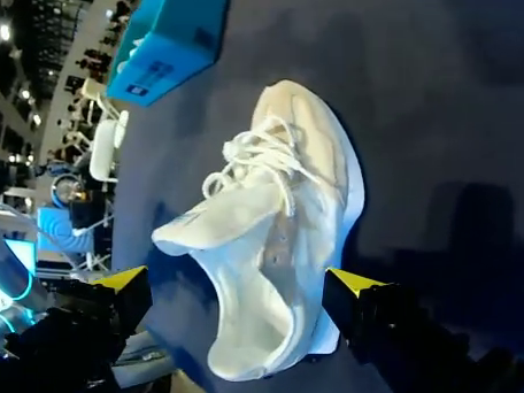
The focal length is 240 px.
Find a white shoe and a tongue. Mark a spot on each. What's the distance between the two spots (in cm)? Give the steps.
White shoe: at (279, 212), depth ~ 15.3 cm
Tongue: at (223, 217), depth ~ 13.6 cm
Difference in the image plane ~ 3.5 cm
Depth difference = 15.3 - 13.6 = 1.7 cm
Straight-line distance = sqrt(difference in the image plane**2 + depth difference**2) = sqrt(3.5**2 + 1.7**2) = 3.9 cm
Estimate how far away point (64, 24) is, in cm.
427.0
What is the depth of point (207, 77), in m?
0.438
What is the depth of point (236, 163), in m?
0.196
